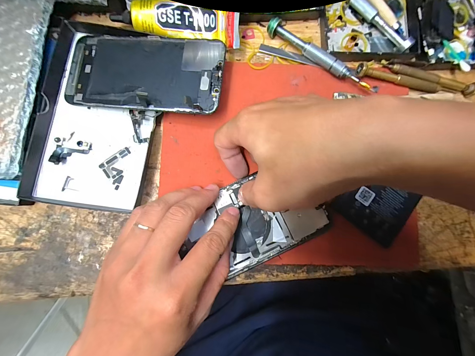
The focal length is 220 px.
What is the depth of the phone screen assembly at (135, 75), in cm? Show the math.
Opposite edges: (69, 68), (222, 80)
True size parallel to the image plane ≈ 14.7 cm
Size in pixels = √((222 − 69)² + (80 − 68)²) = 153 px
Depth = focal length × true size ÷ size in pixels = 220 × 14.7 ÷ 153 = 21.1 cm
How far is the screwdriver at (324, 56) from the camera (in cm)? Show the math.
Opposite edges: (269, 20), (372, 92)
True size parallel to the image plane ≈ 12.7 cm
Size in pixels = √((372 − 269)² + (92 − 20)²) = 126 px
Depth = focal length × true size ÷ size in pixels = 220 × 12.7 ÷ 126 = 22.2 cm
